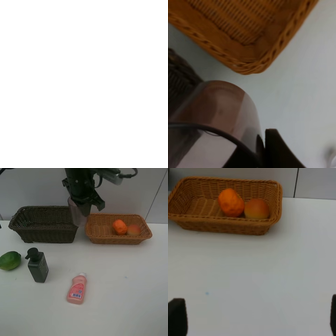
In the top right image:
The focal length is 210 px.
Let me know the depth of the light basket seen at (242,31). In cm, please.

28.6 cm

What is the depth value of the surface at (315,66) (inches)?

11.4 in

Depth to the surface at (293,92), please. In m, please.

0.295 m

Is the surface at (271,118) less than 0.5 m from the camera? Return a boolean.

true

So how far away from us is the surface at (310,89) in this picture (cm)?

29.3 cm

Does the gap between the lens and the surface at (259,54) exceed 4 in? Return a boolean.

true

